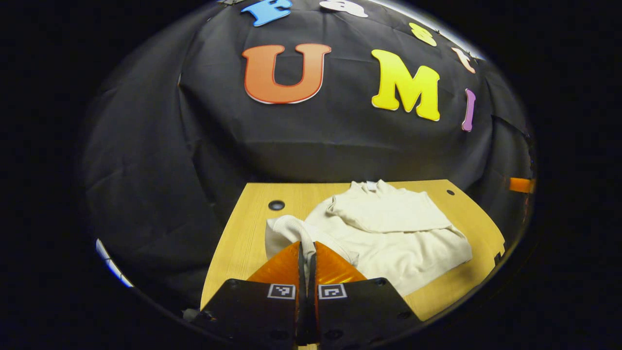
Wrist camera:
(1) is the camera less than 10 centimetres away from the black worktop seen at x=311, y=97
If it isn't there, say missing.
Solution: missing
(2) Find the garment and give the pixel. If it isn't there, say missing.
Solution: x=388, y=238
